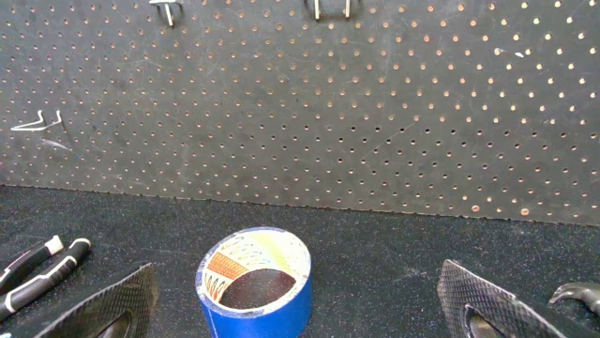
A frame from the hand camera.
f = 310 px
The TCP reaches the pliers near 17,295 after a tool-frame translation of 25.3 cm to the left, 15.2 cm down and 11.0 cm forward.
To line up with the pegboard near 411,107, the gripper must shift right.
To be level with the pegboard, the gripper must still advance 23.7 cm.
The lateral correction needed for the tape roll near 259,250 is to the left.
In the gripper's forward direction, the gap from the tips to the tape roll measures 14.0 cm.
